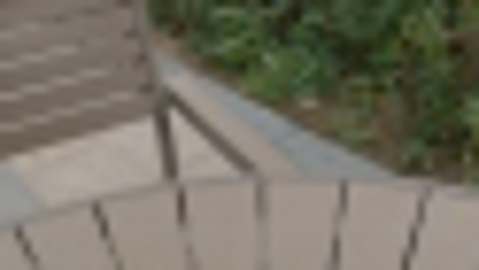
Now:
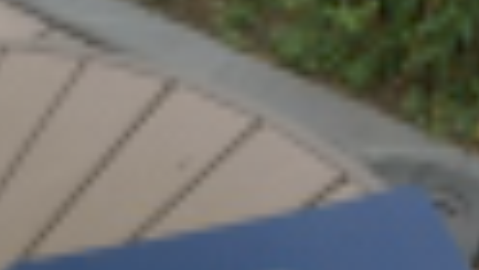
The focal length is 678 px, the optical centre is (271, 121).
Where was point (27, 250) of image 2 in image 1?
out of view
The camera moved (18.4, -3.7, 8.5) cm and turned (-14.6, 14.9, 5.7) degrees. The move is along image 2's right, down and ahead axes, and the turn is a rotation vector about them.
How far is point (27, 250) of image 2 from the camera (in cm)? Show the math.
Same point in image 1: out of view, so can't triangulate
Depth by eye ≈ 36.1 cm
